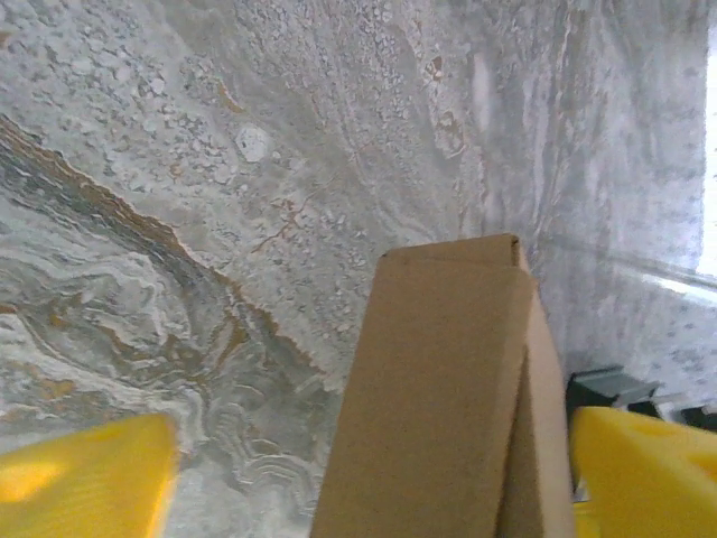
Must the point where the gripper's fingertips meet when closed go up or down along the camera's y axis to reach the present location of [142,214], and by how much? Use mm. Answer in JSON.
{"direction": "up", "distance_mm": 49}

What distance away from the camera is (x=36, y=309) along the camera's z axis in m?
0.105

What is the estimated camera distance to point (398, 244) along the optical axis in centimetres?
18.8

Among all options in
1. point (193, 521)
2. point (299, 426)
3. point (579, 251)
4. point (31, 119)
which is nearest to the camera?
point (31, 119)

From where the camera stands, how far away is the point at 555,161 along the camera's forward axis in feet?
0.858

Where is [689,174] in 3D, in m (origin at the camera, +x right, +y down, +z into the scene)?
(0.365, -0.107, 0.487)

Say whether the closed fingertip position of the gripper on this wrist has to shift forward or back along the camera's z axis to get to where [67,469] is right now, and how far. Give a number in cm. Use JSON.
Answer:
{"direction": "back", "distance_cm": 2.5}

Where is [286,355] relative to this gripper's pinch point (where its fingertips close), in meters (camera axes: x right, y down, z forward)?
(-0.030, -0.003, 0.071)

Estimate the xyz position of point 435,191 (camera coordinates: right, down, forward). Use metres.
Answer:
(0.031, -0.035, 0.194)

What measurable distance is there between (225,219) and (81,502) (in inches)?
3.22

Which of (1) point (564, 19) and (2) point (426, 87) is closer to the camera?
(2) point (426, 87)

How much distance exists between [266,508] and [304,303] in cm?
9.1

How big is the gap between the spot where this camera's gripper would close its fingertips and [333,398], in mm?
100

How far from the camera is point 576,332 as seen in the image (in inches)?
15.15

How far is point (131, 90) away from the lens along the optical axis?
0.104 metres

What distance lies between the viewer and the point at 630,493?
0.247 feet

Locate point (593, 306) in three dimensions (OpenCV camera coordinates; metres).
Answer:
(0.208, 0.033, 0.396)

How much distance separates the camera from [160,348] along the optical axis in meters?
0.129

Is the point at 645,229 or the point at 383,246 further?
the point at 645,229

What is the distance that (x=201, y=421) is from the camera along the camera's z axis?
0.482 ft

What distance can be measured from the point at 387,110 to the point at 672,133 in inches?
14.66

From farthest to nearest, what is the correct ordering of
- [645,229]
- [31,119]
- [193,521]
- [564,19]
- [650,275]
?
[650,275], [645,229], [564,19], [193,521], [31,119]

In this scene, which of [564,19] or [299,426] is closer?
[299,426]

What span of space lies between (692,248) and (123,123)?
0.752 metres

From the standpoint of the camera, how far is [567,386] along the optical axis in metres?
0.409

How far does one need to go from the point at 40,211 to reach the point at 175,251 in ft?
0.108

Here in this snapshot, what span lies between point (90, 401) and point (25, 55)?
0.283ft
